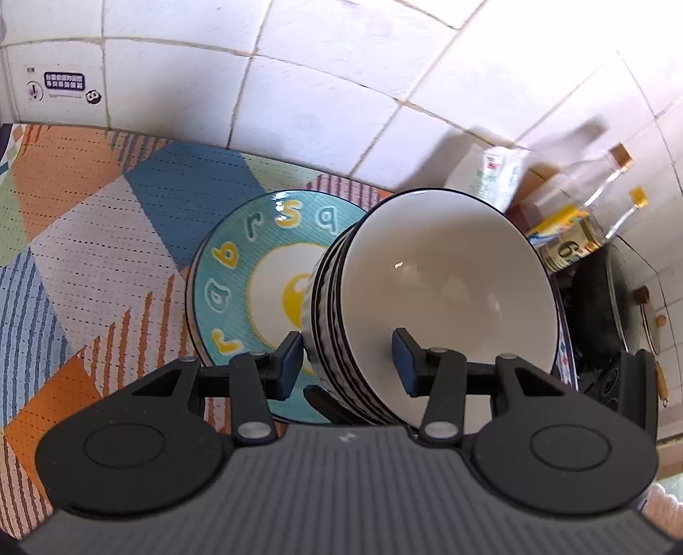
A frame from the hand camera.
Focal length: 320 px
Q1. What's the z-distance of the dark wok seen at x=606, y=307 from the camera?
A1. 43.6 cm

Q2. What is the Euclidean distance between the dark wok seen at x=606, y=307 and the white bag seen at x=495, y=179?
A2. 37.2 cm

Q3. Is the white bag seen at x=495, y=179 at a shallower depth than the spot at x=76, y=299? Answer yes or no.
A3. no

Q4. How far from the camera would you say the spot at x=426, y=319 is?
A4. 15.6 cm

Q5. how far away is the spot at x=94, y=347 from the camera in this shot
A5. 19.3 cm

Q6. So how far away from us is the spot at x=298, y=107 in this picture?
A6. 28.7 cm

